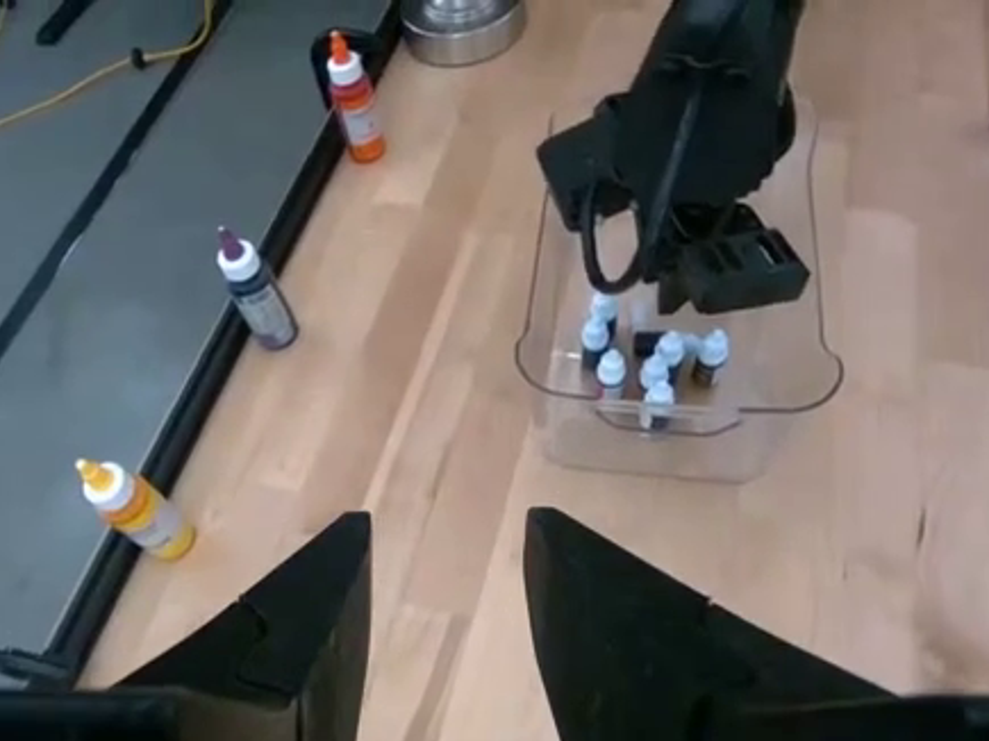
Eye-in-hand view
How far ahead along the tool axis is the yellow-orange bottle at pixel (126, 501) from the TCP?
Roughly 12.1 inches.
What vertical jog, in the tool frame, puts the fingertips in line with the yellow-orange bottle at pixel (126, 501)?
Down 5.8 inches.
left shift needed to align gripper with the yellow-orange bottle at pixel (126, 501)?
Yes.
